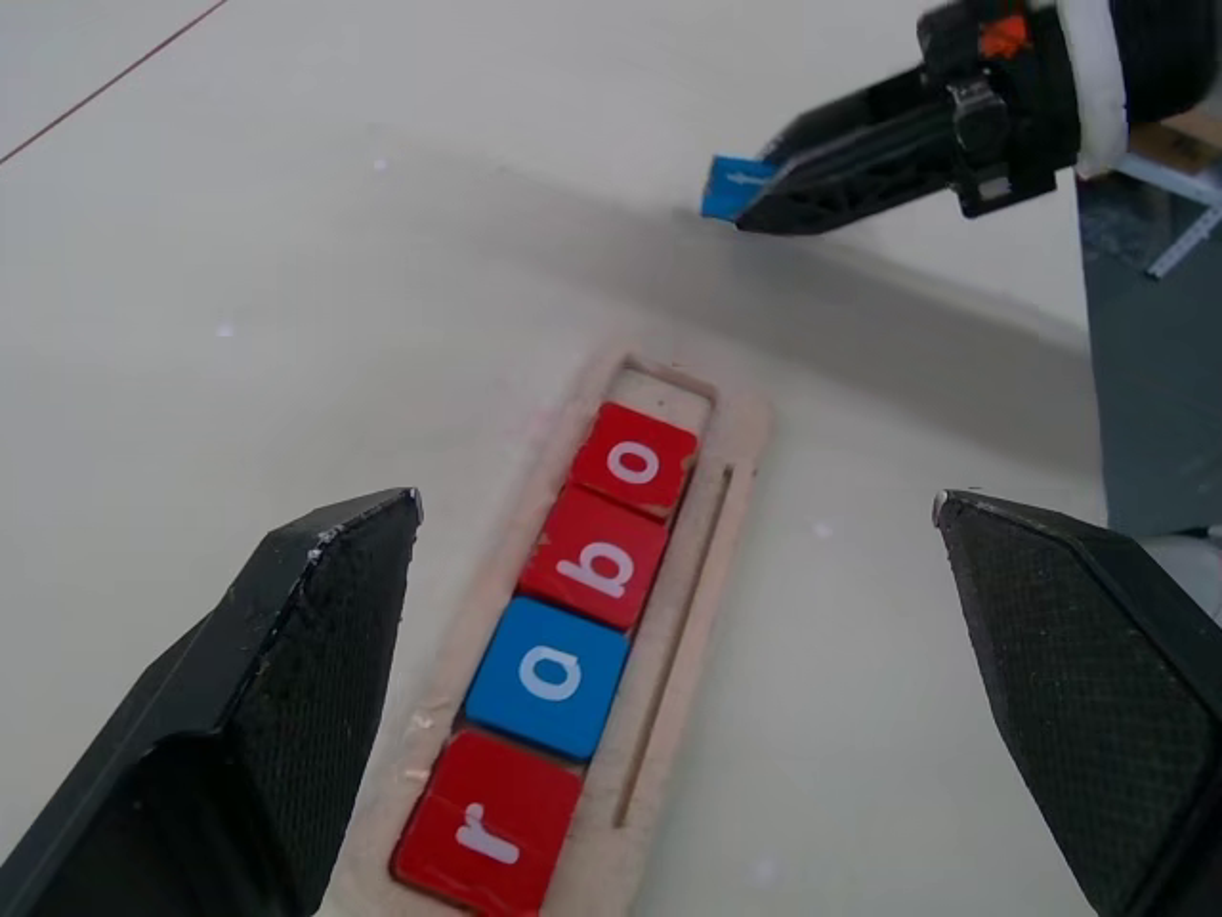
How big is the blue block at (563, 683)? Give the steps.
True span ≈ 3.2 cm
Edges: (485, 654), (612, 701)
Span in pixels = √((612 − 485)² + (701 − 654)²) = 135 px
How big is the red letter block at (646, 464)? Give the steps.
True span ≈ 3.0 cm
Edges: (586, 440), (684, 479)
Span in pixels = √((684 − 586)² + (479 − 440)²) = 105 px
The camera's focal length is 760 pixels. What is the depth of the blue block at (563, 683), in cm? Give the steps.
Depth = focal length × true span ÷ span in pixels = 760 × 3.2 ÷ 135 = 18.0 cm
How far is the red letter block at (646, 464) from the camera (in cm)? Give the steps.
Depth = focal length × true span ÷ span in pixels = 760 × 3.0 ÷ 105 = 21.7 cm
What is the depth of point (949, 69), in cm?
21.4
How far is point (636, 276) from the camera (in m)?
0.264
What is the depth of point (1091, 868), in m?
0.071
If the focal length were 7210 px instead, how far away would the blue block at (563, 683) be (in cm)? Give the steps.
Depth = focal length × true span ÷ span in pixels = 7210 × 3.2 ÷ 135 = 170.9 cm
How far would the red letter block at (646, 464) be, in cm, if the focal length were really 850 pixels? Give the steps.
Depth = focal length × true span ÷ span in pixels = 850 × 3.0 ÷ 105 = 24.3 cm
